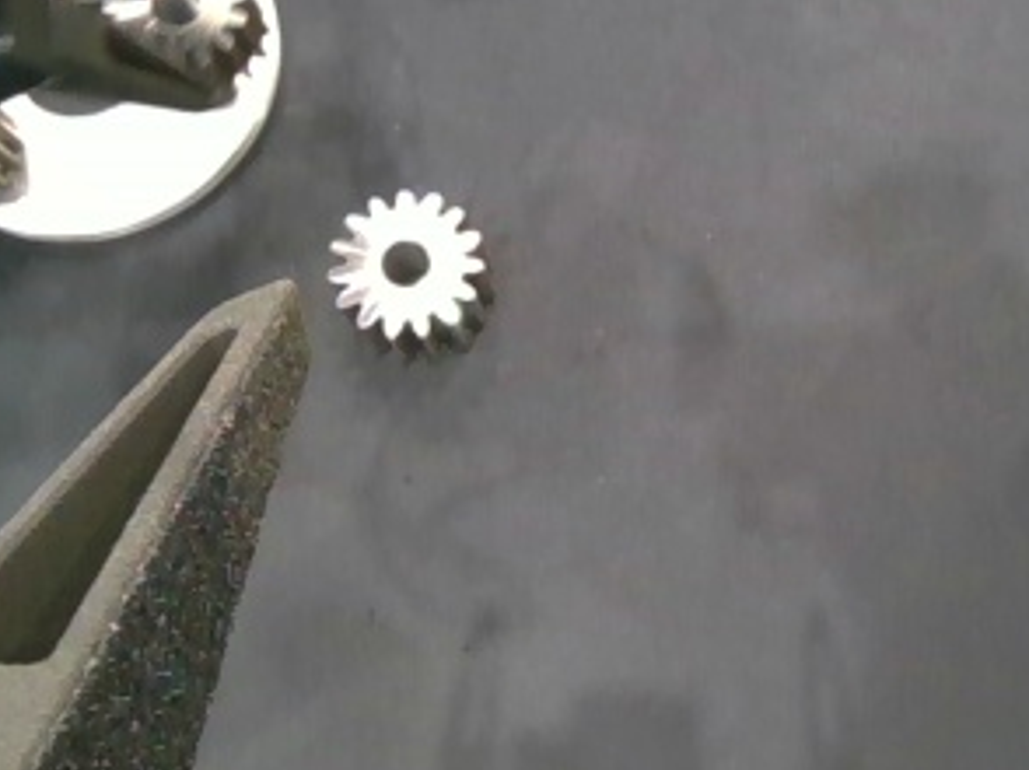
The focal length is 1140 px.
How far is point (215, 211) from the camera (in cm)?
39.8
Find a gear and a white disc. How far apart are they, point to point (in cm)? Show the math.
Gear: pixel (407, 278), depth ≈ 38.6 cm
White disc: pixel (120, 159), depth ≈ 39.4 cm
Difference across the image ≈ 11.0 cm
Depth difference = 39.4 − 38.6 = 0.8 cm
Distance = √(difference across the image² + depth difference²) = √(11.0² + 0.8²) = 11.0 cm
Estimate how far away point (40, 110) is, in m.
0.398
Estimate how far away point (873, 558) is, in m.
0.371
